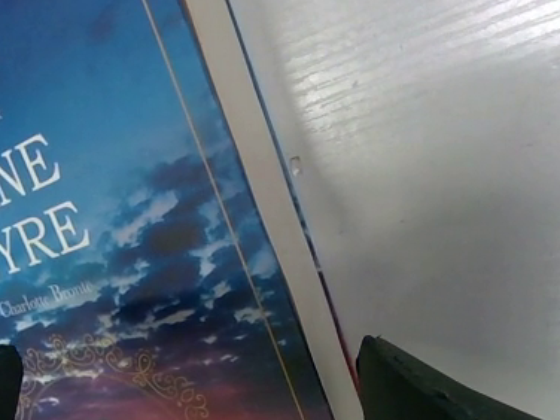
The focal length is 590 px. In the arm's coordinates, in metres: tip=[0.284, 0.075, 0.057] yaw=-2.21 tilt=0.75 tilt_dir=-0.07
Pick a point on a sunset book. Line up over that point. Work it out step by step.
Sunset book: pixel (54, 155)
Going straight down, the gripper lands at: (193, 350)
Offset right in the picture: about -0.038 m
Offset up in the picture: about 0.049 m
Picture right, in the arm's axes = (cos(yaw), sin(yaw)) = (cos(-2.21), sin(-2.21)) = (-0.597, -0.803)
Picture up, in the arm's axes = (-sin(yaw), cos(yaw)) = (0.803, -0.597)
Move = offset right * picture right + offset up * picture up = -0.038 * (-0.597, -0.803) + 0.049 * (0.803, -0.597) = (0.062, 0.001) m
New position = tip + move = (0.284, 0.075) + (0.062, 0.001) = (0.346, 0.076) m
Length of the move = sqrt(0.062^2 + 0.001^2) = 0.062 m
Lined up to begin with (within 0.02 m)? 0.062 >= 0.02, so no
